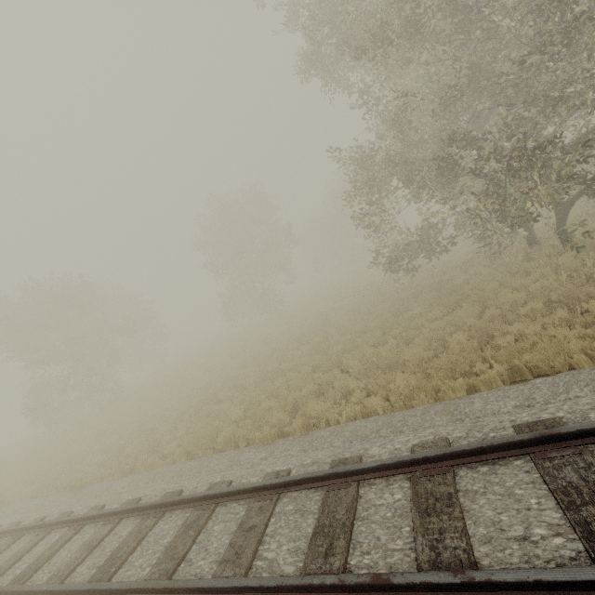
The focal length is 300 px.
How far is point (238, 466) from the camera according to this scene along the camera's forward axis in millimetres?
6730

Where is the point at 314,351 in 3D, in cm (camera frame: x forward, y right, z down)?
(1337, 77, 244)

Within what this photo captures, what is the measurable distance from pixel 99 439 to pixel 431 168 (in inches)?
813

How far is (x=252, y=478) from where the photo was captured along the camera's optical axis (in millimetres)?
5758

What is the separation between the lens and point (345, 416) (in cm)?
690

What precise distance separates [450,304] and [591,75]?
23.0 feet

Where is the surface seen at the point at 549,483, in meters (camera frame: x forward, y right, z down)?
(3.13, 2.66, 1.96)

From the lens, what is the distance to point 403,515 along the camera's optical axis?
3607 mm

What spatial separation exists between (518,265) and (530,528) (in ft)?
35.0

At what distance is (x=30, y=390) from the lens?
22.6 metres

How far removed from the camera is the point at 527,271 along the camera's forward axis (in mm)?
11414

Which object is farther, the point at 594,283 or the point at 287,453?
the point at 594,283

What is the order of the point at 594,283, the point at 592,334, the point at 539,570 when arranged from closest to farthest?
the point at 539,570, the point at 592,334, the point at 594,283

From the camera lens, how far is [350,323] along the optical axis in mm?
15828

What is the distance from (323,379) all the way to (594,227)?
1242cm

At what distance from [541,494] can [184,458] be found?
28.1ft

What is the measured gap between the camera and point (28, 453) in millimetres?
21734

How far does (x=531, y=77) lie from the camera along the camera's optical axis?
7.48m

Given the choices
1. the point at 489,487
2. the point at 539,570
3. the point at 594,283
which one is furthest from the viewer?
the point at 594,283

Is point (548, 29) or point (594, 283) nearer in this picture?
point (548, 29)
